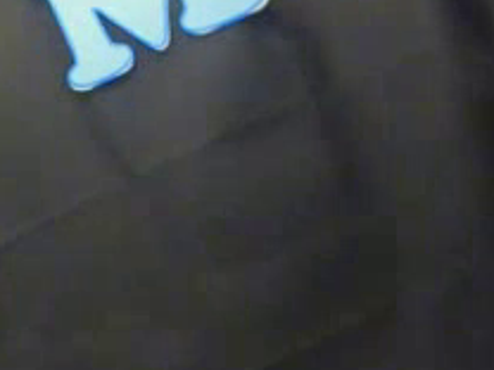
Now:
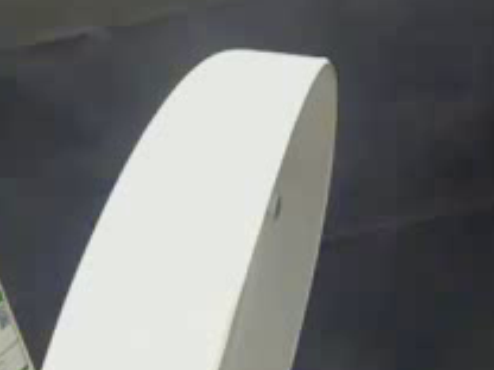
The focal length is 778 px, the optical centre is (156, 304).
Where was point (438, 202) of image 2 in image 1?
[277, 346]
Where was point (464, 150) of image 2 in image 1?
[288, 296]
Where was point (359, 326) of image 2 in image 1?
out of view
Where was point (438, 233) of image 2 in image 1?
out of view
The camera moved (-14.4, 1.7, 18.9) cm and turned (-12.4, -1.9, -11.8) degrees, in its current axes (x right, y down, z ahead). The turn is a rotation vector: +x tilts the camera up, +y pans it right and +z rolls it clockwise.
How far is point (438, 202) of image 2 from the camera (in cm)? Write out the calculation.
Same point in image 1: (277, 346)
Lens distortion: too large to triangulate
Depth by eye: about 98.3 cm
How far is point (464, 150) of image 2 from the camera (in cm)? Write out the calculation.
Same point in image 1: (288, 296)
Lens distortion: too large to triangulate
Depth by eye: about 96.1 cm
